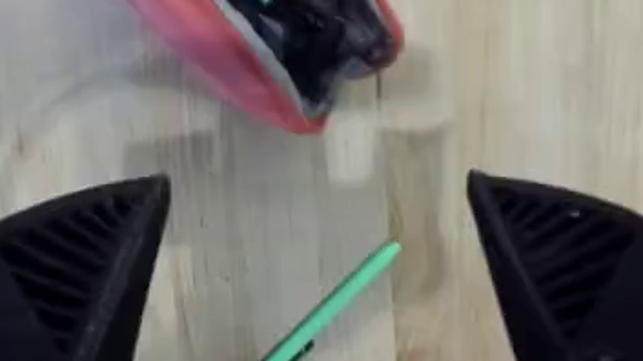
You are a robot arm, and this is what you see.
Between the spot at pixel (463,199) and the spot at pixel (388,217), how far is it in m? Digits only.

0.049

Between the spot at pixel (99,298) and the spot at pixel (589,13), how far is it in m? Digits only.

0.367

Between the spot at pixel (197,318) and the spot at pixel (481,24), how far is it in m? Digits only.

0.250

